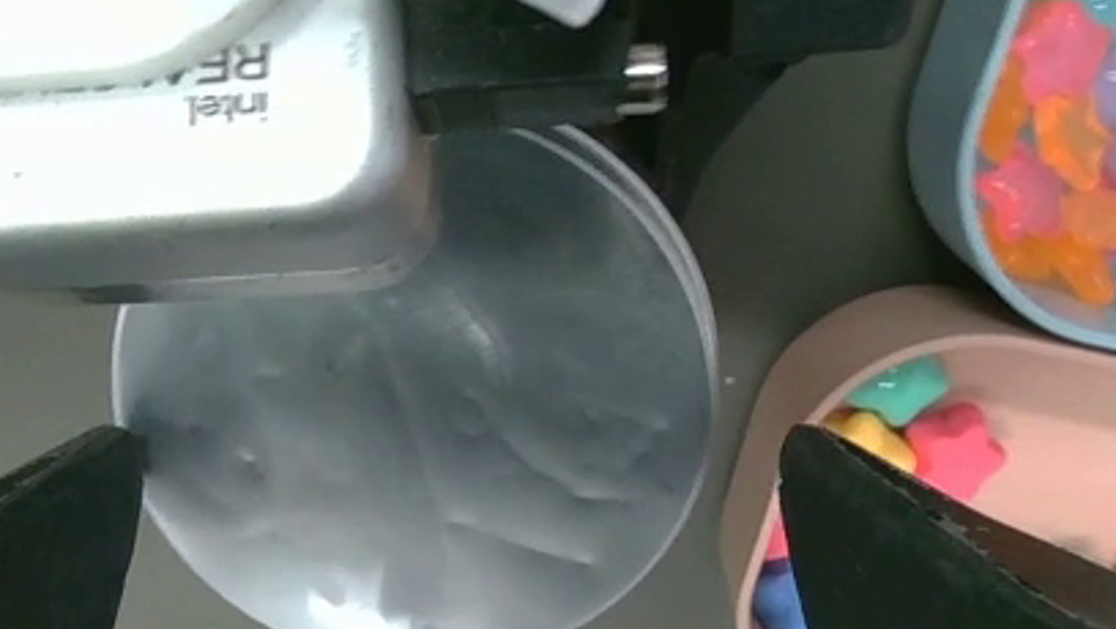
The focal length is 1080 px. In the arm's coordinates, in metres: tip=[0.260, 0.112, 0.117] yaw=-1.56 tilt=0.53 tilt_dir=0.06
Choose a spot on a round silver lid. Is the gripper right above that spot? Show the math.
Round silver lid: at (425, 469)
Going straight down, the gripper lands at: (457, 454)
Offset right in the picture: about -0.004 m
Offset up in the picture: about -0.003 m
Picture right, in the arm's axes = (cos(yaw), sin(yaw)) = (cos(-1.56), sin(-1.56)) = (0.011, -1.000)
Picture up, in the arm's axes = (-sin(yaw), cos(yaw)) = (1.000, 0.011)
Move = offset right * picture right + offset up * picture up = -0.004 * (0.011, -1.000) + (-0.003) * (1.000, 0.011) = (-0.003, 0.004) m
Target = tip + move = (0.260, 0.112) + (-0.003, 0.004) = (0.257, 0.116) m
Distance to move = sqrt((-0.003)^2 + 0.004^2) = 0.005 m
Lined up (within 0.02 m)? 0.005 < 0.02, so yes
